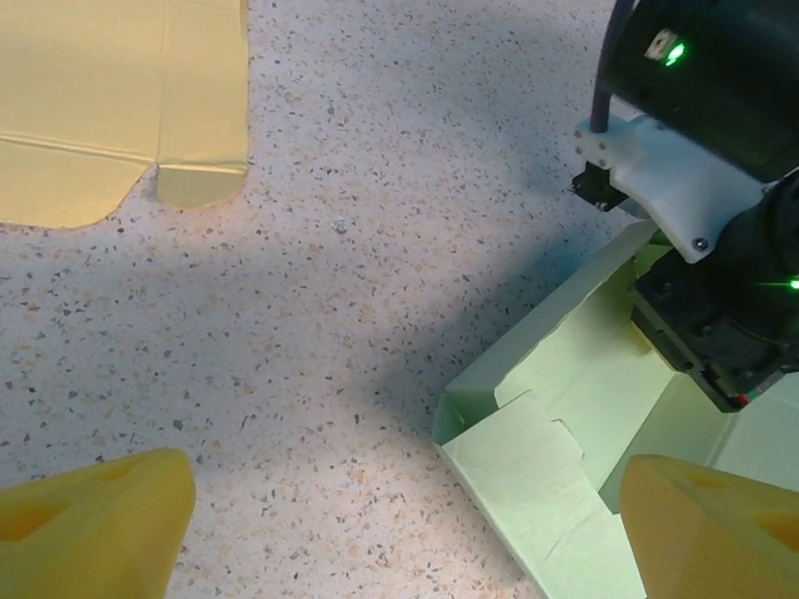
Prompt: How far does the TCP still need to travel forward to reach the level of the pale green paper box @ 542,423? I need it in centimetres.
Response: 7.1 cm

Prompt: Where does the pale green paper box @ 542,423 sit laterally compared with the fingertips? I need it in centimetres.
Response: 5.0 cm to the right

